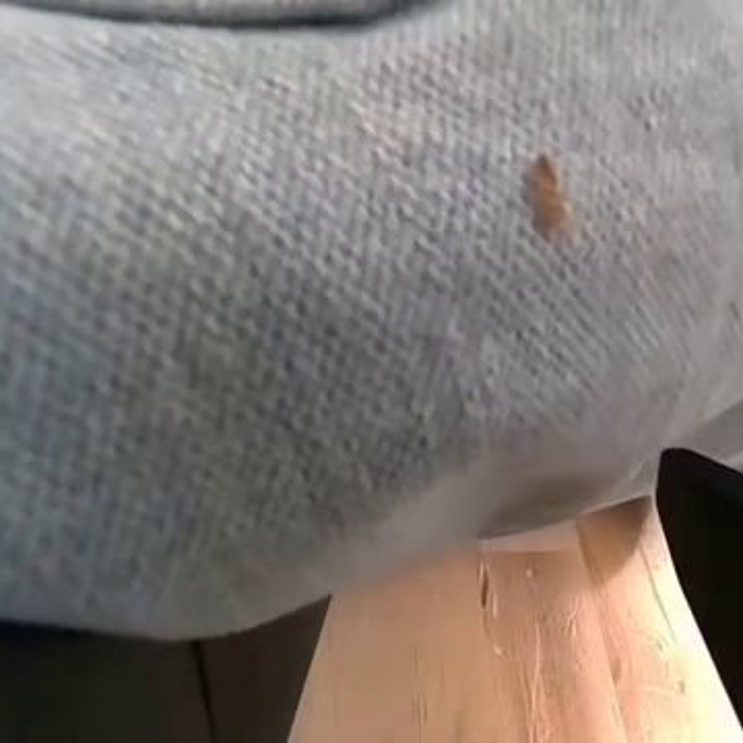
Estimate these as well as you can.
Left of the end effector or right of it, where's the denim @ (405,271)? left
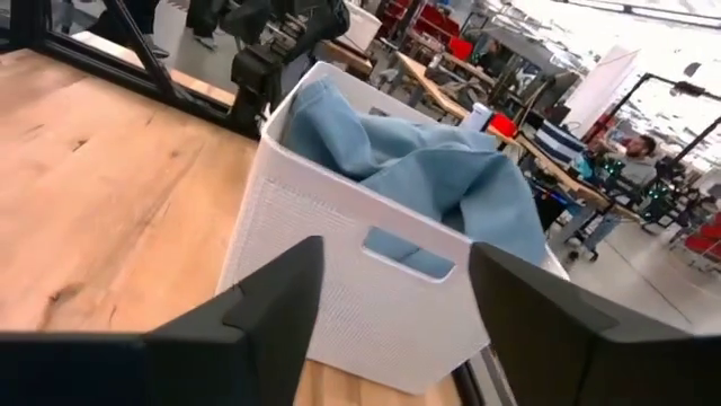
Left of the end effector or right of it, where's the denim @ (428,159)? right
